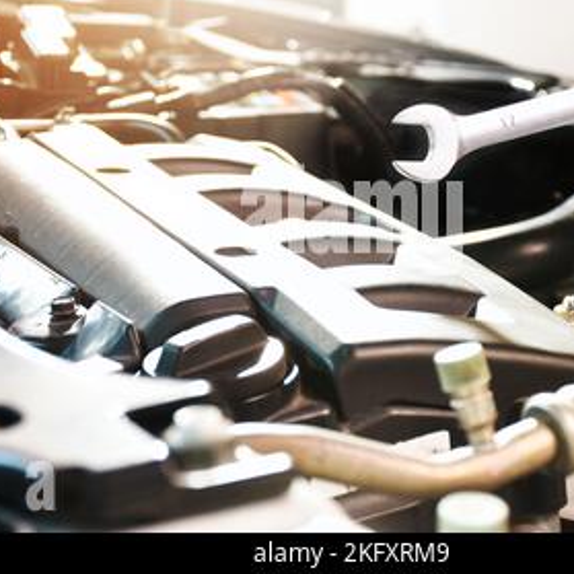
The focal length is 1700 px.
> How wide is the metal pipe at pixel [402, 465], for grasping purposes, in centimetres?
The width across the metal pipe at pixel [402, 465] works out to 1.9 centimetres.
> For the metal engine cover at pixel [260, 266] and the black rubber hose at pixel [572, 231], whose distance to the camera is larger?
Depth comparison of the metal engine cover at pixel [260, 266] and the black rubber hose at pixel [572, 231]: the farther is the black rubber hose.
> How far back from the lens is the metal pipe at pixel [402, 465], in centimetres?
In this image, the depth of the metal pipe at pixel [402, 465] is roughly 77.5 centimetres.
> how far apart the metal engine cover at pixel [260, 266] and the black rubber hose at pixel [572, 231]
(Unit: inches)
Taking depth into account, the metal engine cover at pixel [260, 266] and the black rubber hose at pixel [572, 231] are 16.5 inches apart.
